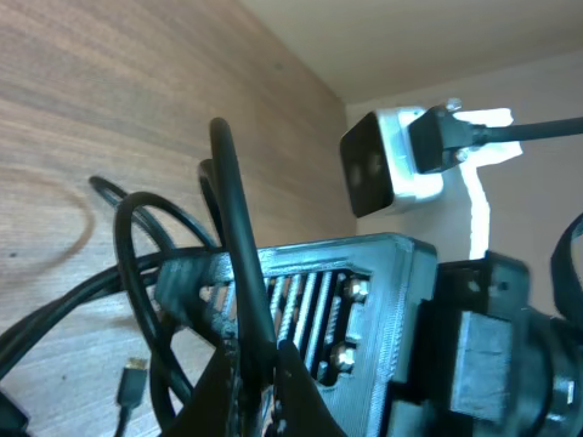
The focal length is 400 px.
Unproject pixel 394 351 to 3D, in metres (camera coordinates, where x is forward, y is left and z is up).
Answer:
(0.122, -0.031, -0.040)

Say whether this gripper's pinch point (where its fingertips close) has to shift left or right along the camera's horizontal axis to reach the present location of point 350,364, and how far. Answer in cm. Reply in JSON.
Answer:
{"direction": "right", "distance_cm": 2.6}

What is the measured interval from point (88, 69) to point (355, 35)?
1.568 ft

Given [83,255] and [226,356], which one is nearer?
[226,356]

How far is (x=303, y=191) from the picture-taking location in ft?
2.155

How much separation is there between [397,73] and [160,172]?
605 millimetres

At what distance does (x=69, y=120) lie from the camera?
0.912ft

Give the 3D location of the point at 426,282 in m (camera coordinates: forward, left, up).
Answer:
(0.131, -0.043, -0.021)

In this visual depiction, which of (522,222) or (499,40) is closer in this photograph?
(499,40)

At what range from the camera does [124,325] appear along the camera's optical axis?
0.999ft

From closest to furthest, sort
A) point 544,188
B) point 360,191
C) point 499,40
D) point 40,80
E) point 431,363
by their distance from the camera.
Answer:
point 431,363 < point 360,191 < point 40,80 < point 499,40 < point 544,188

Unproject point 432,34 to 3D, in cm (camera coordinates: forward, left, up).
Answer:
(67.7, -23.5, 30.8)

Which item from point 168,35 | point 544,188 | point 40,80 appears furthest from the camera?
point 544,188

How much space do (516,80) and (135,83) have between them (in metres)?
0.757

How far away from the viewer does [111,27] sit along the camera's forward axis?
1.054 ft

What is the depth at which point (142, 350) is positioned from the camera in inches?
12.55

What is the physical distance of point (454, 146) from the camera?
0.509ft

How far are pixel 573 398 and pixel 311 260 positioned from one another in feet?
0.324

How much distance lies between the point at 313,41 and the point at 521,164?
46.6cm

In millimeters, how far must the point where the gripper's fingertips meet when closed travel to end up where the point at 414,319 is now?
57

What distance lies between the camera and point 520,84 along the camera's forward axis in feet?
2.630

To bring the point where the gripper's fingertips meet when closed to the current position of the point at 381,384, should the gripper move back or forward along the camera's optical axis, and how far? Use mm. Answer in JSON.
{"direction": "forward", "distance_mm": 24}

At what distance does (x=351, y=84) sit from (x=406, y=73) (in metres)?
0.108

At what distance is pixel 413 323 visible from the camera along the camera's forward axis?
126mm

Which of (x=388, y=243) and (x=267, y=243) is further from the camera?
(x=267, y=243)

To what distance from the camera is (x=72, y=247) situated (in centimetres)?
27.0

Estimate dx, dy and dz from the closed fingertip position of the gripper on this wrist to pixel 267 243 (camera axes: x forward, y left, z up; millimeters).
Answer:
(437, 24, 0)
